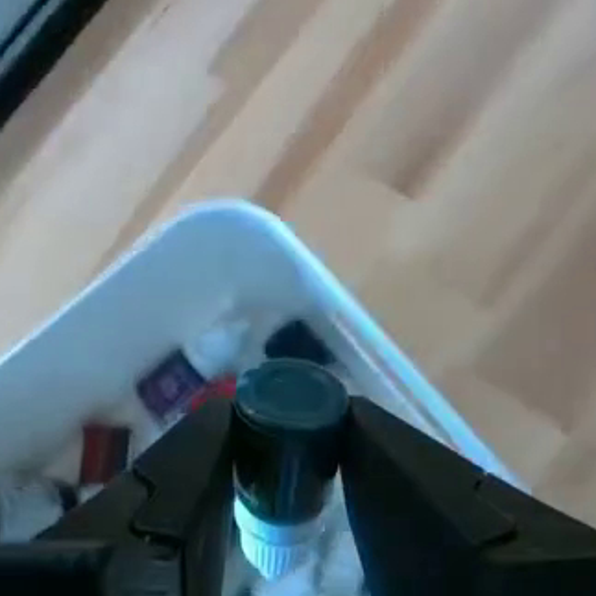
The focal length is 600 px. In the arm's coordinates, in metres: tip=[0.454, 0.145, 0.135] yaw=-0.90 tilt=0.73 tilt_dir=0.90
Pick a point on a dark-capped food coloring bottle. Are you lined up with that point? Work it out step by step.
Dark-capped food coloring bottle: pixel (283, 449)
Where the gripper would land if lowered vertically: (295, 427)
Error right in the picture ~ -0.001 m
Error up in the picture ~ -0.007 m
Picture right, in the arm's axes = (cos(yaw), sin(yaw)) = (cos(-0.90), sin(-0.90)) = (0.622, -0.783)
Picture up, in the arm's axes = (-sin(yaw), cos(yaw)) = (0.783, 0.622)
Move = error right * picture right + error up * picture up = -0.001 * (0.622, -0.783) + (-0.007) * (0.783, 0.622) = (-0.006, -0.004) m
Target = tip + move = (0.454, 0.145) + (-0.006, -0.004) = (0.448, 0.141) m
Distance to move = sqrt((-0.006)**2 + (-0.004)**2) = 0.007 m
Lined up (within 0.02 m)? 0.007 < 0.02, so yes
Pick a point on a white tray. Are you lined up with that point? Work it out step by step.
White tray: pixel (202, 246)
Where the gripper would land if lowered vertically: (295, 427)
Error right in the picture ~ -0.030 m
Error up in the picture ~ 0.061 m
Picture right, in the arm's axes = (cos(yaw), sin(yaw)) = (cos(-0.90), sin(-0.90)) = (0.622, -0.783)
Picture up, in the arm's axes = (-sin(yaw), cos(yaw)) = (0.783, 0.622)
Move = error right * picture right + error up * picture up = -0.030 * (0.622, -0.783) + 0.061 * (0.783, 0.622) = (0.029, 0.061) m
Target = tip + move = (0.454, 0.145) + (0.029, 0.061) = (0.483, 0.206) m
Distance to move = sqrt(0.029**2 + 0.061**2) = 0.068 m
Lined up (within 0.02 m)? 0.068 >= 0.02, so no
